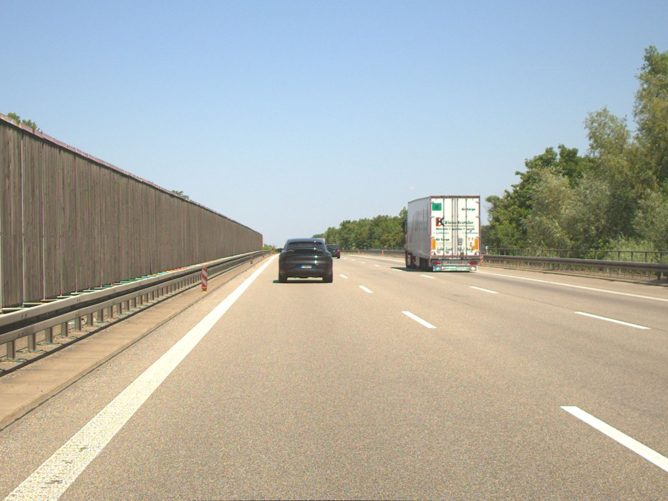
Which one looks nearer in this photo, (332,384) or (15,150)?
(332,384)

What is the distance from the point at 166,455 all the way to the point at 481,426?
306cm

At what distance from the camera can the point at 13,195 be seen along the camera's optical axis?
21.7 meters

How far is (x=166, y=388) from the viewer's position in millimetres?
14773

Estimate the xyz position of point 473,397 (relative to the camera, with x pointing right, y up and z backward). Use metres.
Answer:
(1.40, -1.47, -14.40)

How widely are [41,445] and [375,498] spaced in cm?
308

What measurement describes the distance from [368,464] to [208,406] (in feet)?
12.2

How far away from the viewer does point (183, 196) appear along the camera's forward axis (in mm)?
53284

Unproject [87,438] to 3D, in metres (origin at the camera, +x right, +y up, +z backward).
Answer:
(-1.89, -1.43, -10.93)

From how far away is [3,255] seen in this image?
68.4 ft

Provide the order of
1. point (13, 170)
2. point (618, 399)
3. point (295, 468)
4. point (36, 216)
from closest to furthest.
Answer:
point (295, 468)
point (618, 399)
point (13, 170)
point (36, 216)

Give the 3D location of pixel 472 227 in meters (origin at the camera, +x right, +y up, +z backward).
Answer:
(7.05, 1.15, -73.10)

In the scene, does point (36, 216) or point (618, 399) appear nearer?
point (618, 399)

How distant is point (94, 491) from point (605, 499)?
10.1ft

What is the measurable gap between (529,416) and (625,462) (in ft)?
8.70

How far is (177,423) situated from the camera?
11975 millimetres

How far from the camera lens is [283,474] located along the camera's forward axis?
9540 mm

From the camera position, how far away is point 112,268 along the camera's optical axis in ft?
110

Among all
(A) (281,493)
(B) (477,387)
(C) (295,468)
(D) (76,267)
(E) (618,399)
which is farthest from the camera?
(D) (76,267)

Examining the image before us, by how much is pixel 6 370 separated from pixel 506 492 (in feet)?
26.2

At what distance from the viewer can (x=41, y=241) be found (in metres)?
24.0

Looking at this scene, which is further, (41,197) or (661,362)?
(41,197)

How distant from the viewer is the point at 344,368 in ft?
57.8
